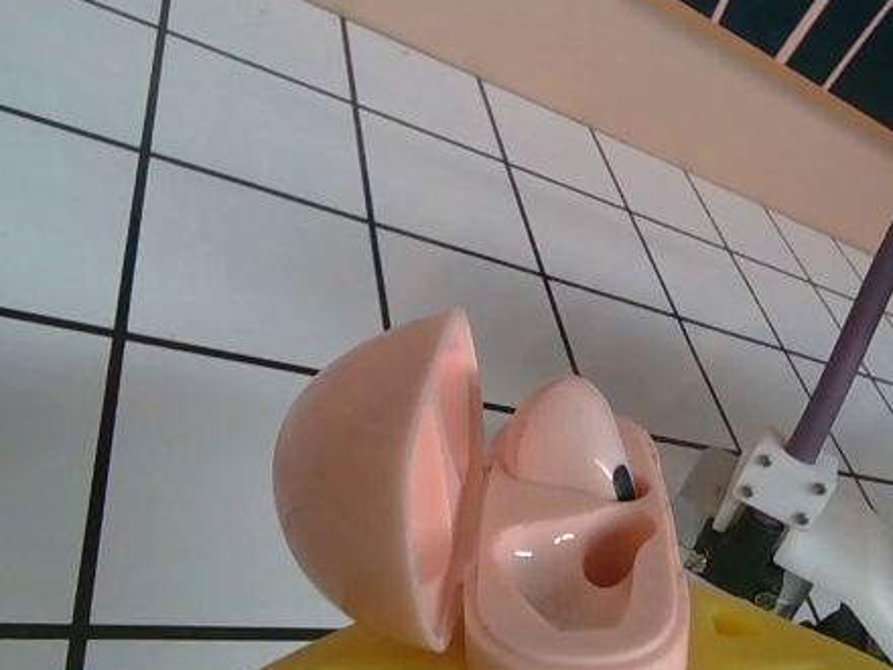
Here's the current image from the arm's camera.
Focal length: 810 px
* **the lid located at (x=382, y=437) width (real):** 0.021 m
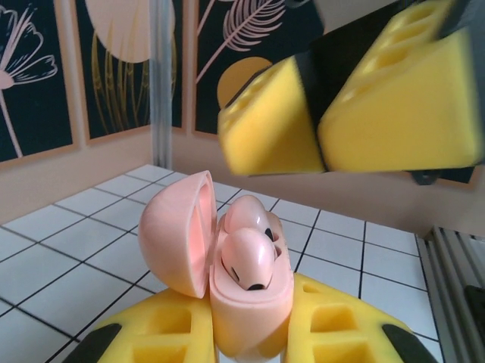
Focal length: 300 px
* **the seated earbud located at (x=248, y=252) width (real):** 0.013 m
